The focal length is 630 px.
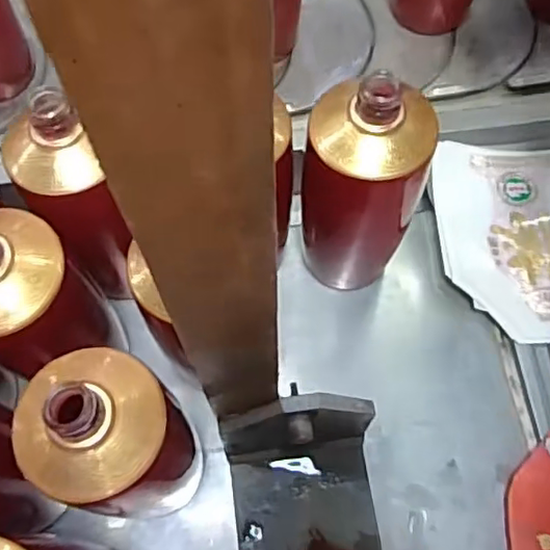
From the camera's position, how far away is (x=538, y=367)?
0.494 meters

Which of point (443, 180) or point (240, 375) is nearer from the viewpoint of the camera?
point (240, 375)

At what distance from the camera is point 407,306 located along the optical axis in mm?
535

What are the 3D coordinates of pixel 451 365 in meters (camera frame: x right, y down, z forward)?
(0.145, 0.074, 0.514)

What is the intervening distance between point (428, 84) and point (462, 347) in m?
0.237

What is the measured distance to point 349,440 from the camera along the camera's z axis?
18.06 inches

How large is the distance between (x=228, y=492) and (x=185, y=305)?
274 mm

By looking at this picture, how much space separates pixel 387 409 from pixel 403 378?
0.029m

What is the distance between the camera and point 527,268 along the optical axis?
0.520m

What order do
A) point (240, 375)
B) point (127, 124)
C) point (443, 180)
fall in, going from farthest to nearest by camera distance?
point (443, 180), point (240, 375), point (127, 124)

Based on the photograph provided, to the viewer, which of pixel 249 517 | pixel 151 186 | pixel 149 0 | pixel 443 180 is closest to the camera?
pixel 149 0

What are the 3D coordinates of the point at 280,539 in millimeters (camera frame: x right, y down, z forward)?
(4, 188, 439)

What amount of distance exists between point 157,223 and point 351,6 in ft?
1.659

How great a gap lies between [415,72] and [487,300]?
0.217 m

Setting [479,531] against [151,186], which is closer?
[151,186]

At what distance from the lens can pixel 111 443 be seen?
0.988 feet

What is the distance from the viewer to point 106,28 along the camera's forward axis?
0.351 ft

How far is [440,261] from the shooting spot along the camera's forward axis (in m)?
0.524

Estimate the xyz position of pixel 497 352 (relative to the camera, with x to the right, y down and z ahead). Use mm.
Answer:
(177, 62, 502)

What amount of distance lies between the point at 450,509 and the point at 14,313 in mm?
336

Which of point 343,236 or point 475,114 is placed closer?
point 343,236

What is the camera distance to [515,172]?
0.552 metres

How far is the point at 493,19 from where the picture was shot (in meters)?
0.594
